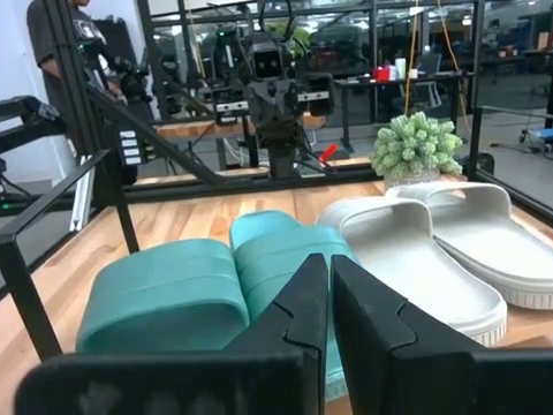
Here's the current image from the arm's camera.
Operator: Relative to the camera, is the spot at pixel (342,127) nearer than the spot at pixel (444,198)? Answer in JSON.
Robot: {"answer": false}
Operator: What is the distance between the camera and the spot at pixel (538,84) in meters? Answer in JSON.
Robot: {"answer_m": 4.30}
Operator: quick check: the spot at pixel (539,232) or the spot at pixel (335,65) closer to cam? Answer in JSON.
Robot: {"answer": "spot at pixel (539,232)"}
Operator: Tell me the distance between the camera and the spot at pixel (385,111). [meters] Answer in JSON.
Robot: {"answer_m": 5.10}
